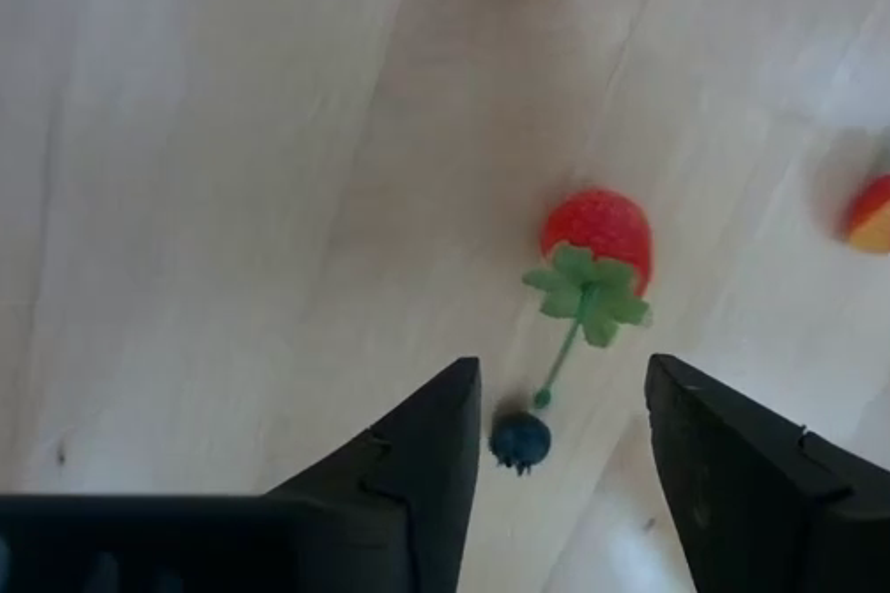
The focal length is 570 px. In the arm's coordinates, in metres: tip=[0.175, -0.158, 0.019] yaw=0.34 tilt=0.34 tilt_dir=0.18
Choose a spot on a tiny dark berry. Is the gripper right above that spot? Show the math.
Tiny dark berry: pixel (521, 441)
Going straight down, the gripper lands at: (494, 310)
Error right in the image ≈ 0.006 m
Error up in the image ≈ -0.039 m
Image right, in the arm's axes = (cos(yaw), sin(yaw)) = (cos(0.34), sin(0.34)) = (0.943, 0.333)
Image up, in the arm's axes = (-sin(yaw), cos(yaw)) = (-0.333, 0.943)
Move = error right × image right + error up × image up = 0.006 × (0.943, 0.333) + (-0.039) × (-0.333, 0.943) = (0.019, -0.035) m
Goal = tip + move = (0.175, -0.158) + (0.019, -0.035) = (0.194, -0.193) m
Distance to move = √(0.019² + (-0.035)²) = 0.040 m
Lined up (within 0.02 m)? 0.040 ≥ 0.02, so no
